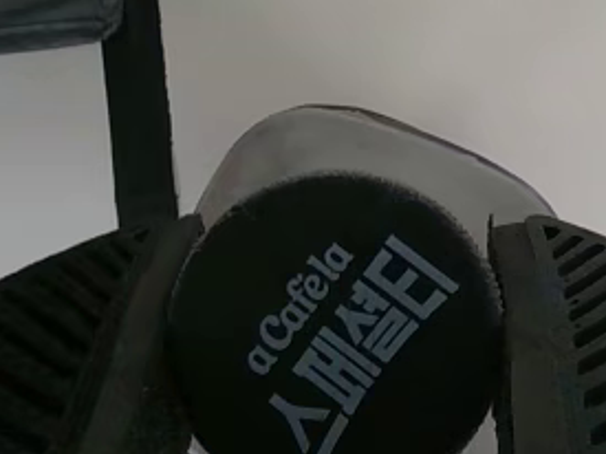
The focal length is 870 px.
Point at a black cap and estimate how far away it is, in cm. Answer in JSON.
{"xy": [333, 311], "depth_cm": 9.3}
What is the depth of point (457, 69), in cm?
28.7
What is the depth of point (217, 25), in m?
0.285
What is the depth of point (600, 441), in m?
0.078
